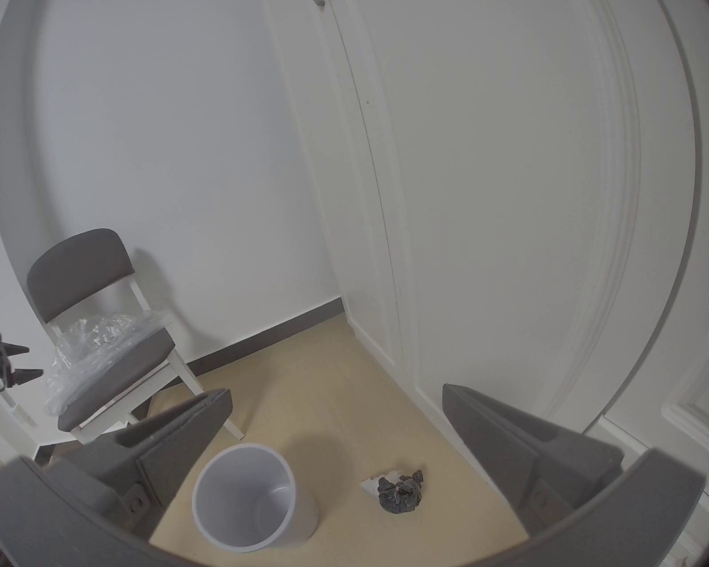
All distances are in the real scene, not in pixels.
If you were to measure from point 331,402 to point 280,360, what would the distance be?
13.65 inches

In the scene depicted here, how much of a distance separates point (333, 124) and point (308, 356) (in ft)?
2.841

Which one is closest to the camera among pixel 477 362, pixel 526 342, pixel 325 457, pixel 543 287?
pixel 543 287

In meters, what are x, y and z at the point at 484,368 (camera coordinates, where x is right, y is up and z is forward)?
(0.201, -0.130, 0.316)

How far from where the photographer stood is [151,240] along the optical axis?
0.662 m

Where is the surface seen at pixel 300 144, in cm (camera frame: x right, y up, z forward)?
(-16.4, 43.6, 62.8)

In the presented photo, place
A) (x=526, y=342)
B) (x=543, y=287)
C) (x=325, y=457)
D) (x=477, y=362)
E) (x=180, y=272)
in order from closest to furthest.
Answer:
(x=543, y=287)
(x=526, y=342)
(x=477, y=362)
(x=325, y=457)
(x=180, y=272)

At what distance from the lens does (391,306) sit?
529 mm

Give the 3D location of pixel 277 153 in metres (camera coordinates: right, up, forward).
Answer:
(-0.293, 0.507, 0.777)

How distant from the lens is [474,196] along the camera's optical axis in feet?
0.753

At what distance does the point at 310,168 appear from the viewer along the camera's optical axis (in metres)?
0.635

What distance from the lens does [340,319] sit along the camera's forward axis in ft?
3.770

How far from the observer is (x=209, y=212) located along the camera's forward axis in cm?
74.1

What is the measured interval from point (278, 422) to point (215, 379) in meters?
0.434

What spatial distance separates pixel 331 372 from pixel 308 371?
10.1 cm

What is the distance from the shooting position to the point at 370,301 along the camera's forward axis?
0.642 meters

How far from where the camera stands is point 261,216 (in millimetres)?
842

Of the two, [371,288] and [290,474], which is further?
[371,288]

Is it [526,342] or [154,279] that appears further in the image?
[154,279]

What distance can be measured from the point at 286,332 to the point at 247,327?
192 mm

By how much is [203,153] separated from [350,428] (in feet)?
3.523

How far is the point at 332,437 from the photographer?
625 millimetres

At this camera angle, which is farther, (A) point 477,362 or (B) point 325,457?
(B) point 325,457
